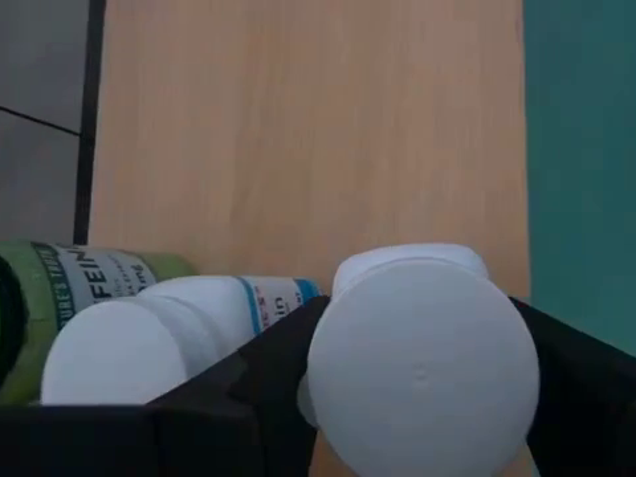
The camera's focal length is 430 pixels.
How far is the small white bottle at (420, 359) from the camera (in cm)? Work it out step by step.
Actual size ≈ 3.8 cm
Opposite edges: (308, 359), (535, 359)
Apparent size = 535 - 308 = 227 px
Depth = focal length · actual size / apparent size = 430 · 3.8 / 227 = 7.2 cm
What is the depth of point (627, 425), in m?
0.06
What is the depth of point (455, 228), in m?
0.15
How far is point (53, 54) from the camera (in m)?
1.55
